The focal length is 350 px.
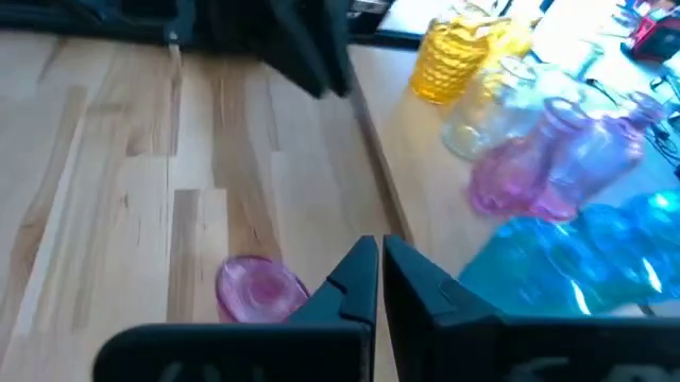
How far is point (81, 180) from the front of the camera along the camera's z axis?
29.2 cm

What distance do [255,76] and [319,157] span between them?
0.147 meters

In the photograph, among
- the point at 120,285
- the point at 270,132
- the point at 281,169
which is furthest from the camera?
the point at 270,132

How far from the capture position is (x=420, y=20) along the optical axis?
0.616 metres

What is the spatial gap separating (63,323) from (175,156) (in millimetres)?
162

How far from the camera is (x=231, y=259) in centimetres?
28.5

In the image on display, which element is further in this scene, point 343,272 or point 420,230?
point 420,230

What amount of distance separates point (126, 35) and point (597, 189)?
520mm

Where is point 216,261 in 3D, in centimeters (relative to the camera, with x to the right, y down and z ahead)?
(-10.6, 5.7, 28.1)

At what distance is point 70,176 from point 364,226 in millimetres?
263

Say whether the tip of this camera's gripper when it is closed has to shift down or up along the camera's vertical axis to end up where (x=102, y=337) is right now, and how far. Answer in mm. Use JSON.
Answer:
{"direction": "down", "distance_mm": 80}

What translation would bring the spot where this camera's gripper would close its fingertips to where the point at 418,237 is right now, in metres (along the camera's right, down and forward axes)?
(0.050, 0.020, 0.184)

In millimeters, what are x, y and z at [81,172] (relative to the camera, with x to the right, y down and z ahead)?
(-230, -17, 297)

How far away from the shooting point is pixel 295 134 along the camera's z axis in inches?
15.39

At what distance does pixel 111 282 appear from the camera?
25.1cm

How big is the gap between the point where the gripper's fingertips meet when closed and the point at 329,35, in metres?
0.143

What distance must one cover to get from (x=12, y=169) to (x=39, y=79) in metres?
0.119

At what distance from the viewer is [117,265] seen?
25.9cm

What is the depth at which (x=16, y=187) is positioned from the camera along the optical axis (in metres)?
0.275

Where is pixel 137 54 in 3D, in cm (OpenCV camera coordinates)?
(-24.7, -16.2, 40.4)

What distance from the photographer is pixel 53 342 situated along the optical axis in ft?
0.727

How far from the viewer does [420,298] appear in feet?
0.214

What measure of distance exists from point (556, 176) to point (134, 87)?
0.428 metres

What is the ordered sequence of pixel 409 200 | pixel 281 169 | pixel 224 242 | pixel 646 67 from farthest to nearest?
1. pixel 646 67
2. pixel 281 169
3. pixel 409 200
4. pixel 224 242

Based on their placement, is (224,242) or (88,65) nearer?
(224,242)

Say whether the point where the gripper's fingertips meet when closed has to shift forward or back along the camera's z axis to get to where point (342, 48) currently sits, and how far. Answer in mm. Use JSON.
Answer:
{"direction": "forward", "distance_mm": 90}

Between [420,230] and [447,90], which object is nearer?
[420,230]
